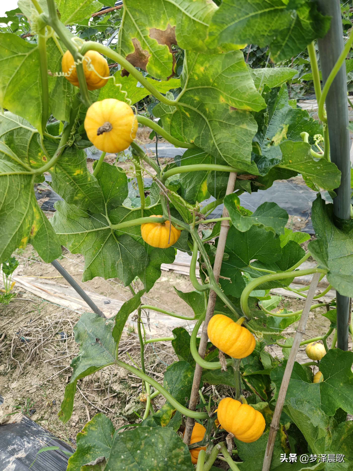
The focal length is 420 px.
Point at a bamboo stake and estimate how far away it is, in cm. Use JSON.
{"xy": [210, 309], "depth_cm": 80.2}
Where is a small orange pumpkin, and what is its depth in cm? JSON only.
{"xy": [88, 73], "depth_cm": 61.4}
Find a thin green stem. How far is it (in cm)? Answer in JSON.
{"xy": [43, 77], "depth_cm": 65.5}
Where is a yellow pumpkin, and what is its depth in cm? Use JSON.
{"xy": [110, 125], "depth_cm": 58.4}
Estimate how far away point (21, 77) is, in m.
0.66
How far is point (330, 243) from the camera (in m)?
0.73
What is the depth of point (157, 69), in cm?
72.1
